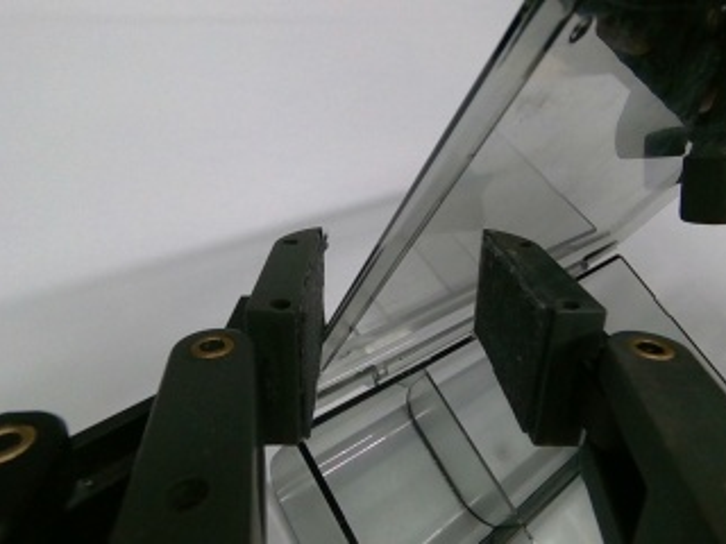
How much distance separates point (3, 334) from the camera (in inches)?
6.22

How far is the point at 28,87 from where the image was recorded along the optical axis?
211 millimetres

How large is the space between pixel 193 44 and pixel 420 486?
24.7 cm

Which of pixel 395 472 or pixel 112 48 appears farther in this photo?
pixel 112 48

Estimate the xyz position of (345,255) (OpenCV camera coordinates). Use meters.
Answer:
(-0.008, -0.008, 0.228)

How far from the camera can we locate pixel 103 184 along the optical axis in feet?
0.66

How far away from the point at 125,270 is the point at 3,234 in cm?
4.2

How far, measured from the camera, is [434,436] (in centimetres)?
19.4

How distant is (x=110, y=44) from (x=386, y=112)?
150 millimetres

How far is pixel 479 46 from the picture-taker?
1.288ft

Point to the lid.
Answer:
[525, 171]

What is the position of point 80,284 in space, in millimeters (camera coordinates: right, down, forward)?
(-100, 4, 176)

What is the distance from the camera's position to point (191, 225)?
206 mm

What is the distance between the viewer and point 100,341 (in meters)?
0.17

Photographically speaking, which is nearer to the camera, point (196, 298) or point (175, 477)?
point (175, 477)

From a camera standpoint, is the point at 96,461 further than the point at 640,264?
No

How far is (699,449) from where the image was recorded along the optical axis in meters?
0.05

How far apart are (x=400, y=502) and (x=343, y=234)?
0.12 meters
